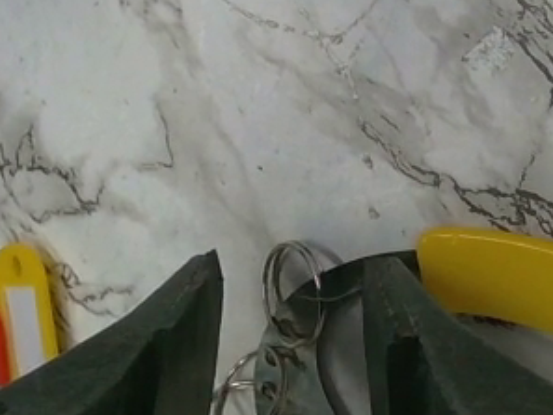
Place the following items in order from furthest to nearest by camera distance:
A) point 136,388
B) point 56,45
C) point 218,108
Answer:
point 56,45 → point 218,108 → point 136,388

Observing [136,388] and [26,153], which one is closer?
[136,388]

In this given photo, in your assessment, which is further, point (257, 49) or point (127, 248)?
point (127, 248)

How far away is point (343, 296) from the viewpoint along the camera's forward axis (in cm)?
16.1

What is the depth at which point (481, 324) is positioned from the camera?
147 millimetres

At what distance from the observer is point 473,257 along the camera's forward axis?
0.142 m

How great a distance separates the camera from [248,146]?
169 mm

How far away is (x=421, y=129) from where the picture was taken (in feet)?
0.486

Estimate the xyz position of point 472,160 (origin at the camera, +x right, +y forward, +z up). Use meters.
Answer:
(0.039, 0.144, 0.009)

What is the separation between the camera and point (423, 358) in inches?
3.59

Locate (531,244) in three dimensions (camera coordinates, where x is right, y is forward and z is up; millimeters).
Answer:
(49, 138, -7)

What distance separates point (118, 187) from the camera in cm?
18.9

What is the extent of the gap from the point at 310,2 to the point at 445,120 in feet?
0.129

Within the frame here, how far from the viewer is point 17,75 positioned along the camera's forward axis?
0.201 m

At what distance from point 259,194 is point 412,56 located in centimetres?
4.7

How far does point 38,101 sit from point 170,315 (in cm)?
11.1

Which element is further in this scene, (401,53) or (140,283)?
(140,283)

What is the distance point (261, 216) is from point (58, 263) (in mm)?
65

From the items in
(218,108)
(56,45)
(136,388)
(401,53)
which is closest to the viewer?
(136,388)

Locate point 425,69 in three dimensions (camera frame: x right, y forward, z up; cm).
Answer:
(3.0, 14.6, 2.8)

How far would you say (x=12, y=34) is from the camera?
0.657 ft

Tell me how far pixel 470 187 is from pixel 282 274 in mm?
48

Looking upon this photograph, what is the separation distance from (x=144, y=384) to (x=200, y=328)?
0.036m
